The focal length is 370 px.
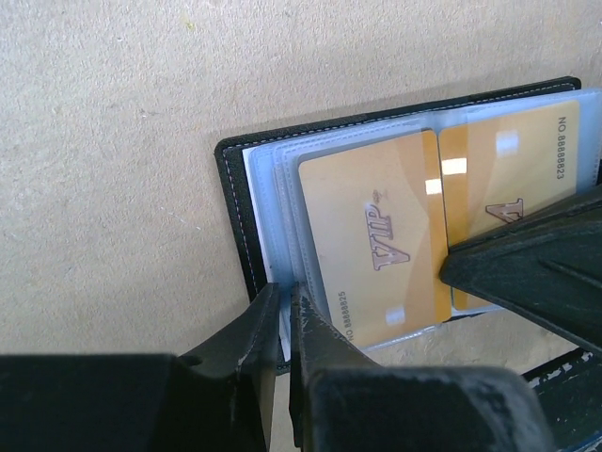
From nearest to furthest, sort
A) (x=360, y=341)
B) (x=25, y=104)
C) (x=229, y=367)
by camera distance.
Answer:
(x=229, y=367) < (x=25, y=104) < (x=360, y=341)

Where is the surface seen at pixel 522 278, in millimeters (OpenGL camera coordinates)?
(83, -19, -139)

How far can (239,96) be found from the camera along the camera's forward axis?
5.29 inches

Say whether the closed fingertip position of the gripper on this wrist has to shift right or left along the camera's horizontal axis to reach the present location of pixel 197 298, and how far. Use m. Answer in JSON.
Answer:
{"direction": "left", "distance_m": 0.036}

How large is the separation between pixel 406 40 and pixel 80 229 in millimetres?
145

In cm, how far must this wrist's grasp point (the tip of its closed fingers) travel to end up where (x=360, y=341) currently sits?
4.0

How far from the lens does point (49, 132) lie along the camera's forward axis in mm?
120

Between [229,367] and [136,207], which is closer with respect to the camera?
[229,367]

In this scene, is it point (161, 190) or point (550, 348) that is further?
point (550, 348)

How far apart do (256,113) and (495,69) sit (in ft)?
0.359

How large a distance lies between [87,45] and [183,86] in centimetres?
3.2

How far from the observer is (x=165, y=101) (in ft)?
0.419

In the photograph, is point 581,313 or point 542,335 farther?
point 542,335

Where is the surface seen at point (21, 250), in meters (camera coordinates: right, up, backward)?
(-0.099, -0.007, -0.125)

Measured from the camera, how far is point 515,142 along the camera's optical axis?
14.2 centimetres

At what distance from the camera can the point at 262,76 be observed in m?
0.135

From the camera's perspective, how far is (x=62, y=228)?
128 mm

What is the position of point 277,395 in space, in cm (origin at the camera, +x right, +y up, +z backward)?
(-1.3, -7.7, -16.9)

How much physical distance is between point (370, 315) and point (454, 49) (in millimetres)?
118

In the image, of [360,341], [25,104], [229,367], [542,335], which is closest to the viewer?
[229,367]

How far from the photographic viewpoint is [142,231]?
13.5 centimetres

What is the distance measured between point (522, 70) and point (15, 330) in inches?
9.21

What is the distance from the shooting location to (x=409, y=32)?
14.7cm

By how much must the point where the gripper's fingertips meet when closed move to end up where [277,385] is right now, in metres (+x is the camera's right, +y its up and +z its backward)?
(-0.005, -0.047, -0.019)

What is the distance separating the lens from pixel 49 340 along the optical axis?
0.441ft

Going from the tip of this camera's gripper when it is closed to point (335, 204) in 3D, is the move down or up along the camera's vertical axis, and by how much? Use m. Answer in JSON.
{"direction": "up", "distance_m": 0.034}

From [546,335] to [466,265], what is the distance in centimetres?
10.9
